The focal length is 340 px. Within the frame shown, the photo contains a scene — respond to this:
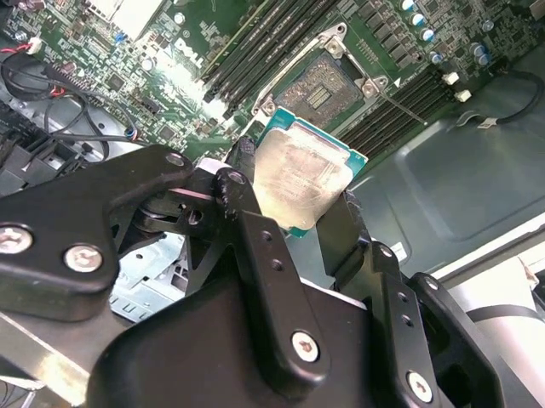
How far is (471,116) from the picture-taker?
0.272 meters

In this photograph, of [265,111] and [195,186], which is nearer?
[195,186]

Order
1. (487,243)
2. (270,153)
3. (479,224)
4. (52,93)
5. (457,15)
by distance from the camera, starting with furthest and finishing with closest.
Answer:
(52,93) → (457,15) → (479,224) → (487,243) → (270,153)

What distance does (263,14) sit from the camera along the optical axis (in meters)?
0.252

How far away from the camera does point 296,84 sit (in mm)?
282

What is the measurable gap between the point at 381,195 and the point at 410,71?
10.5cm

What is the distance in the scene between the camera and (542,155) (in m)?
0.210

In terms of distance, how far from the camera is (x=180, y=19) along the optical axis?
0.255m

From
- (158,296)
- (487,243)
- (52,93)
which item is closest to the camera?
(487,243)

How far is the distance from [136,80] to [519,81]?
0.306m

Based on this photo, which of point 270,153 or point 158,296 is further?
point 158,296

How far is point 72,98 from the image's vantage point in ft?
0.979

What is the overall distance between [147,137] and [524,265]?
467 mm

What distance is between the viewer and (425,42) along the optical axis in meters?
0.263

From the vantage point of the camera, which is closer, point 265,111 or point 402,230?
point 402,230

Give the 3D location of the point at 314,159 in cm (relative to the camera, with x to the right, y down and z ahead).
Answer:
(1.8, -1.8, 13.9)

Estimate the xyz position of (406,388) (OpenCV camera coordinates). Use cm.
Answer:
(2.6, 3.6, 6.5)

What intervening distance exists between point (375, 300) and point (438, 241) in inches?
6.13

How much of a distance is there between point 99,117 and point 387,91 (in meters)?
0.263

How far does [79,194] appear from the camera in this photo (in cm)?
7.3

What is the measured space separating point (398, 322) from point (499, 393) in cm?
2.8

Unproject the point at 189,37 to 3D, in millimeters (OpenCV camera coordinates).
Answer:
(-64, -130, 264)

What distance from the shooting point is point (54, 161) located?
255 mm
